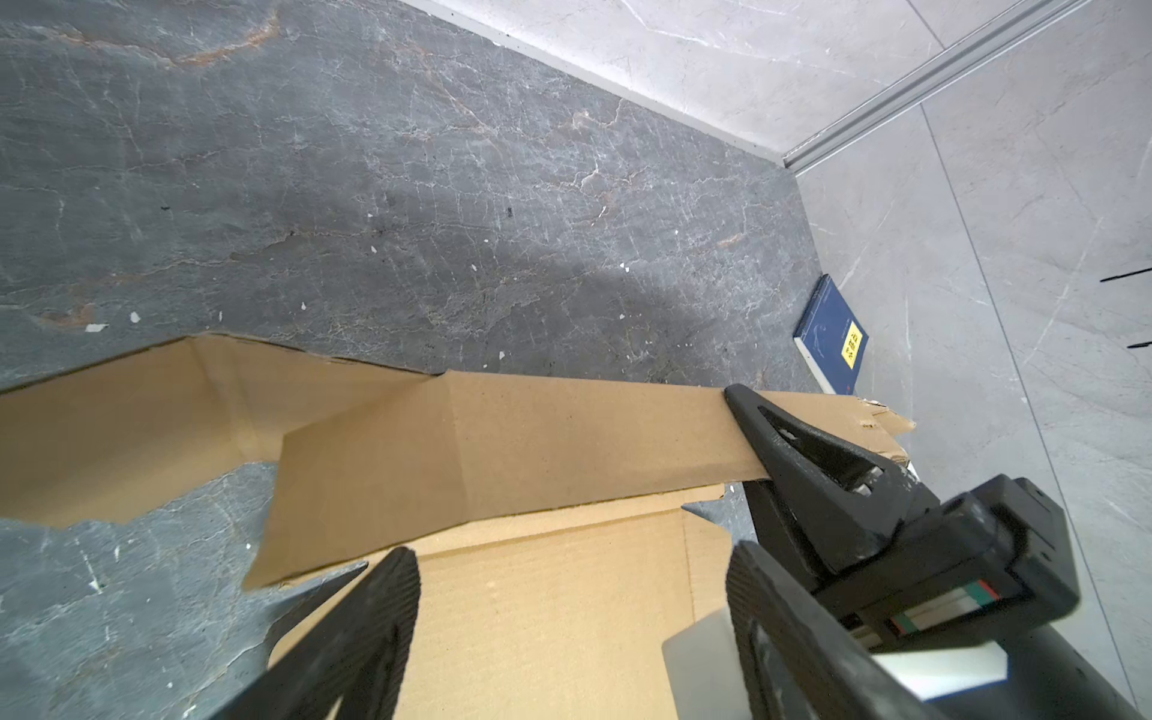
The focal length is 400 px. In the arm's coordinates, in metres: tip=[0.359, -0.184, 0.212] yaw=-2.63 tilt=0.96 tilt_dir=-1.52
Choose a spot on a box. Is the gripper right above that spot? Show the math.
Box: pixel (534, 481)
Where the gripper would land: (398, 532)
Offset right in the picture: about -0.003 m
Offset up in the picture: about 0.020 m
Picture right, in the arm's axes = (cos(yaw), sin(yaw)) = (cos(-2.63), sin(-2.63)) = (-0.872, -0.490)
Picture up, in the arm's axes = (-sin(yaw), cos(yaw)) = (0.490, -0.872)
Move = offset right * picture right + offset up * picture up = -0.003 * (-0.872, -0.490) + 0.020 * (0.490, -0.872) = (0.012, -0.016) m
Target = tip + move = (0.359, -0.184) + (0.012, -0.016) = (0.371, -0.200) m
Distance to move = sqrt(0.012^2 + (-0.016)^2) = 0.02000 m
Lined up (within 0.02 m)? 0.02000 >= 0.02, so no
